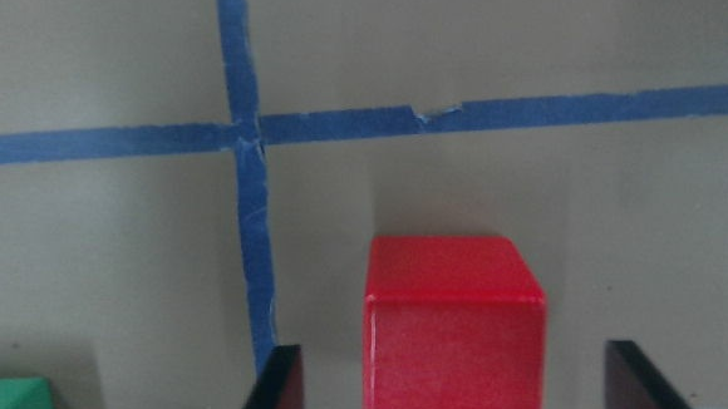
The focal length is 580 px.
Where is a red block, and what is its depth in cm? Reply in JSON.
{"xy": [456, 304], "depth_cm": 15.6}
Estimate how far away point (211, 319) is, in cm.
20.2
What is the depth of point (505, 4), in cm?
18.5
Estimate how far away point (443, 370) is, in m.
0.158
